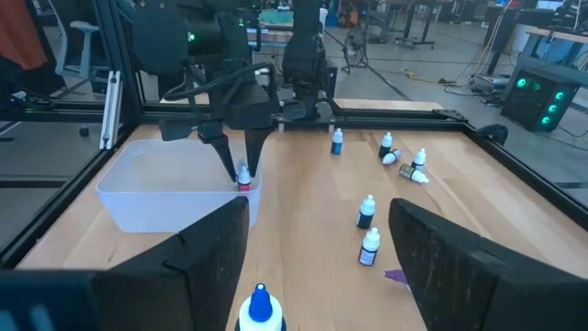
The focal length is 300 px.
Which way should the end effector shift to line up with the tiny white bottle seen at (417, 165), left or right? Right
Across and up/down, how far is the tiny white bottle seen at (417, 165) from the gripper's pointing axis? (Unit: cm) Right 19.6 centimetres; down 12.0 centimetres
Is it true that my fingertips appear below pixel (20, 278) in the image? No
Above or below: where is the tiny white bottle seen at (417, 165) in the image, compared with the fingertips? Above
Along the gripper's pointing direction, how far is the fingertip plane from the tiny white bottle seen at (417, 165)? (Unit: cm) 36.8 centimetres
